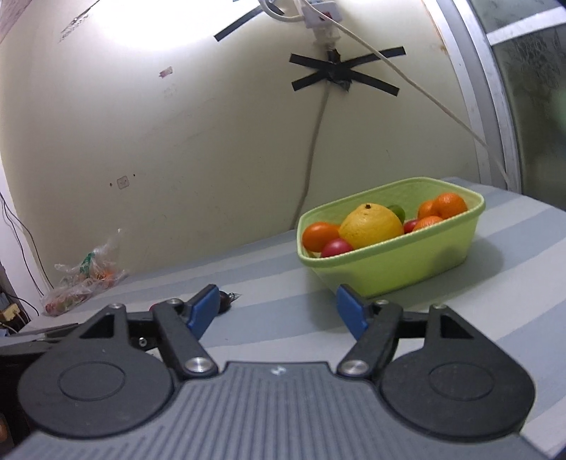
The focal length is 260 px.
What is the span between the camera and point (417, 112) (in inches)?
16.55

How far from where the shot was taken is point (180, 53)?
0.425 meters

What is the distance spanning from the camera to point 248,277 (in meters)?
0.351

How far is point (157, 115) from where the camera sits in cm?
47.1

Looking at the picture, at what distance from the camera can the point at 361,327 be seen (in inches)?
3.56

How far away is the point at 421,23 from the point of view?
13.90 inches

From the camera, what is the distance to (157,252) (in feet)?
1.877

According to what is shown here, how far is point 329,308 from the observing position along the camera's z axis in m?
0.219

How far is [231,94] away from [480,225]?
17.88 inches

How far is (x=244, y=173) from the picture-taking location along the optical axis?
19.52 inches

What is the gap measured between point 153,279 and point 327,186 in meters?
0.397

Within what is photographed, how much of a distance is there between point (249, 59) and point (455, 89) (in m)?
0.415

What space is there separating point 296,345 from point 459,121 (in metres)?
0.357

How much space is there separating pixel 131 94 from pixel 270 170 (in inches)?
14.09

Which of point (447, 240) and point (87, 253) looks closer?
point (447, 240)

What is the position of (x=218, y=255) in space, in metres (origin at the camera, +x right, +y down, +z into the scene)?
(-0.118, 0.055, 0.514)

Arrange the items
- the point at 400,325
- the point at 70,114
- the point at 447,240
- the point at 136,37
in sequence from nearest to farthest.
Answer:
the point at 400,325 → the point at 447,240 → the point at 136,37 → the point at 70,114

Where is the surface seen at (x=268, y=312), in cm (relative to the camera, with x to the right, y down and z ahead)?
(-0.9, 8.2, 24.8)

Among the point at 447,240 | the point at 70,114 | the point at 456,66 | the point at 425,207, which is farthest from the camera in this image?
the point at 70,114

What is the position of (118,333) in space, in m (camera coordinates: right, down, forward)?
(-0.047, 0.031, 0.063)

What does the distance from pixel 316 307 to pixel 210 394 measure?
19.2 centimetres

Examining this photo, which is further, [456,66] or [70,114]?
[70,114]
